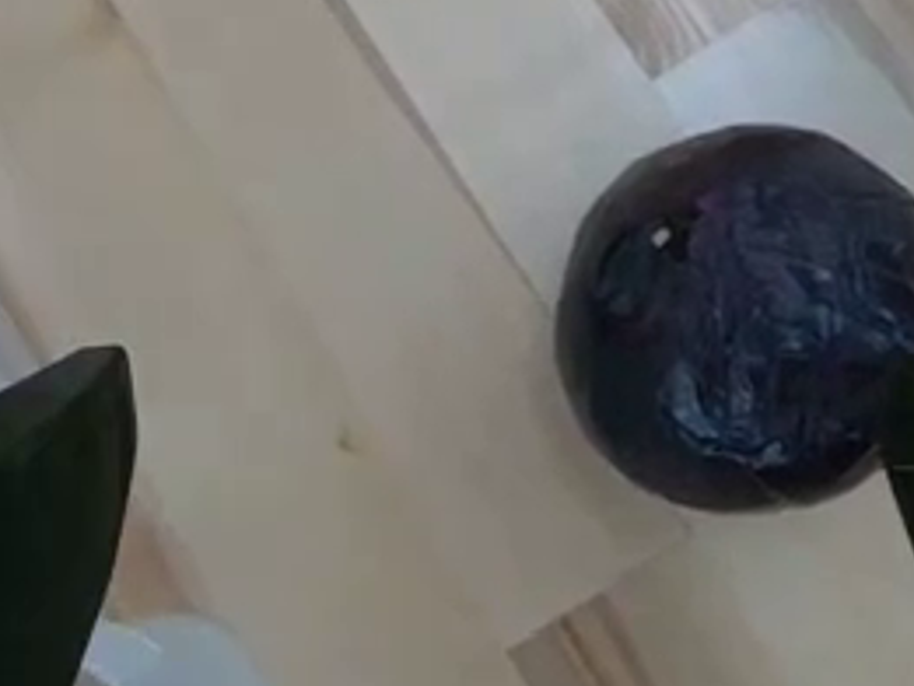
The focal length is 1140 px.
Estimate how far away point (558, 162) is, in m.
0.237
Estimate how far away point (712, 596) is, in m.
0.223
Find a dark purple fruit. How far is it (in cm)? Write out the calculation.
Location: (758, 264)
Edges: (639, 485), (850, 150)
Size in the image = √((850 - 639)² + (485 - 150)²) = 396 px
Physical size ≈ 6.5 cm
Distance = focal length × physical size / size in the image = 1140 × 6.5 / 396 = 18.7 cm
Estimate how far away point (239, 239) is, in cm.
24.4
